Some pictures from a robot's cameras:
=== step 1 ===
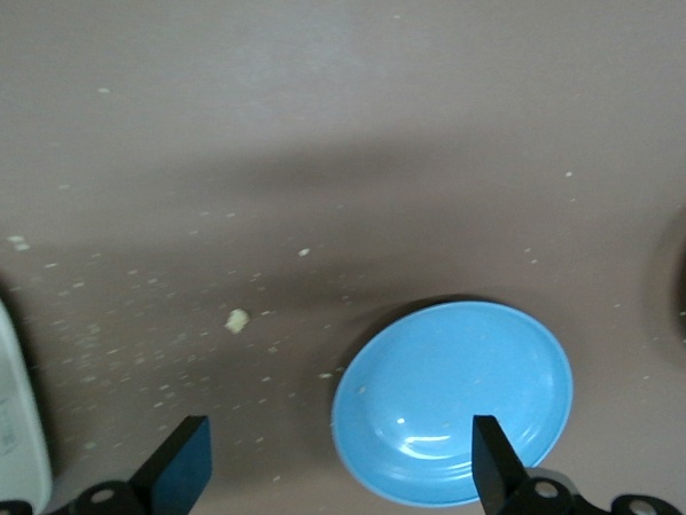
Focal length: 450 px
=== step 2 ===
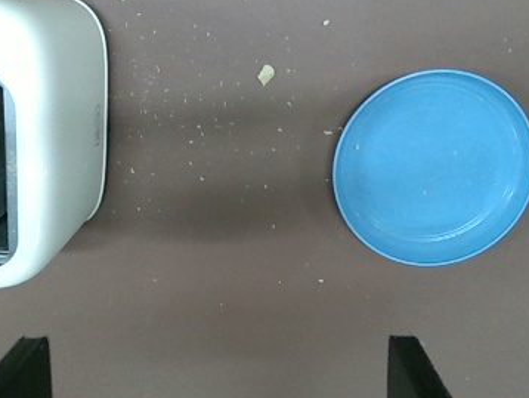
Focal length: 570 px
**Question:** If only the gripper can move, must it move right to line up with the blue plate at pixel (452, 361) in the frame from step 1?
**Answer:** yes

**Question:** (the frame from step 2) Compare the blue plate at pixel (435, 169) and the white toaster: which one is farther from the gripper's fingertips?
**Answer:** the blue plate

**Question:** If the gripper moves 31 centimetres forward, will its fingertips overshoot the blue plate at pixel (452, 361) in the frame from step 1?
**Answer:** yes

